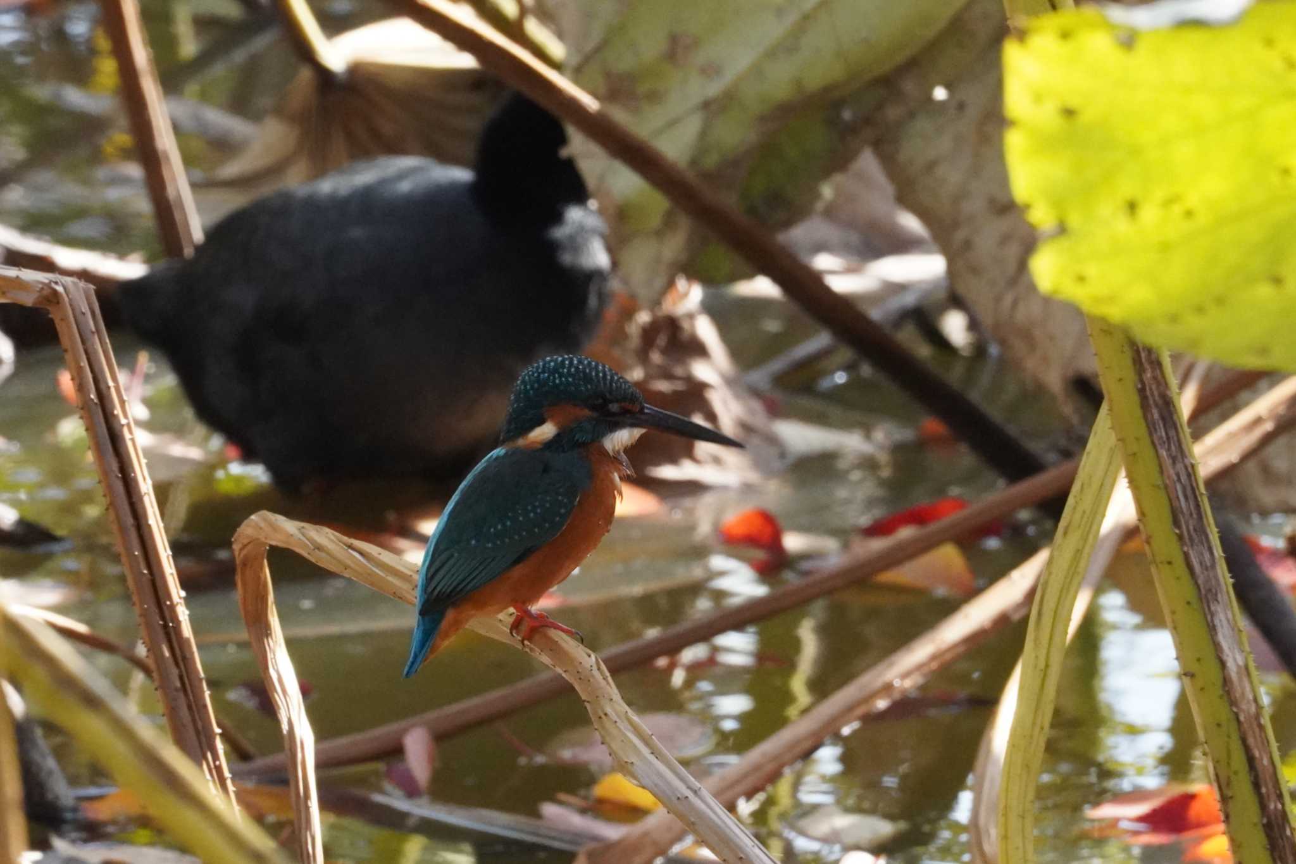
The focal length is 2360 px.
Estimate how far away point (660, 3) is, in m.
1.08
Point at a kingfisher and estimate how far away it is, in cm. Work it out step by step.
Pixel: (536, 500)
Endpoints: (405, 674), (625, 381)
Span in pixels = sqrt((625 - 405)^2 + (674 - 381)^2) = 366 px
True span: about 12.0 cm
Distance from the camera = focal length * true span / span in pixels = 2360 * 12.0 / 366 = 77.4 cm
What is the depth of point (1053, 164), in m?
0.48
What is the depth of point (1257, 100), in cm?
48.1
